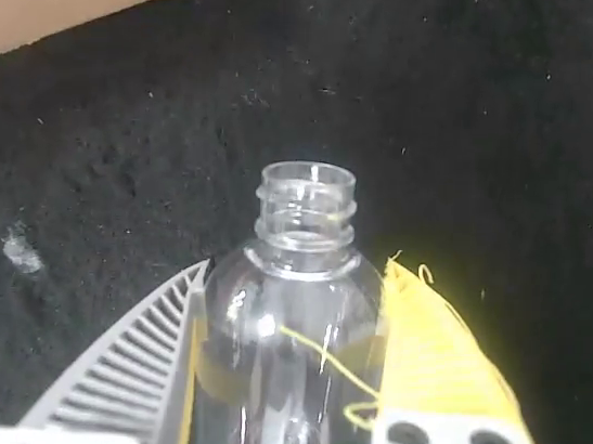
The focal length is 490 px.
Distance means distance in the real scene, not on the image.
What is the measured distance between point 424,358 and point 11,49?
15.2 centimetres

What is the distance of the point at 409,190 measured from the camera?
6.22 inches

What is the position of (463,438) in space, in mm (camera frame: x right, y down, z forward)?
(25, 33, 76)

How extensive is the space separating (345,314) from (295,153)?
68 millimetres

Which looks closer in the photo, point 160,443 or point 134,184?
point 160,443

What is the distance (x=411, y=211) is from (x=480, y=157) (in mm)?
28

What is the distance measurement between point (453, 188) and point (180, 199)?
0.286 ft

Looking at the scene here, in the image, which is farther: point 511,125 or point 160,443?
point 511,125

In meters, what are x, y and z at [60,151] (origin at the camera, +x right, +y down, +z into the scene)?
(-0.076, -0.023, 0.156)

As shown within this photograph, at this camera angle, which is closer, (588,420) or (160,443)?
(160,443)

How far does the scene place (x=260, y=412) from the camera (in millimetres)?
102

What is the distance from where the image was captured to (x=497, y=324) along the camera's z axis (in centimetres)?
16.1

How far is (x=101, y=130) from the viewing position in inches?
6.14

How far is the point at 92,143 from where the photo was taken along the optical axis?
0.512ft

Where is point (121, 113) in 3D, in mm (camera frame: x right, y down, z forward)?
(-56, -35, 156)

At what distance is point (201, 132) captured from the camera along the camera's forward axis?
15.7cm

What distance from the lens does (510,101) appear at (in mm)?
157

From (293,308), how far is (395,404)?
0.028 meters

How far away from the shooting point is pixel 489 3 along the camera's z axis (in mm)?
155

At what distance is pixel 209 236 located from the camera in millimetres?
158
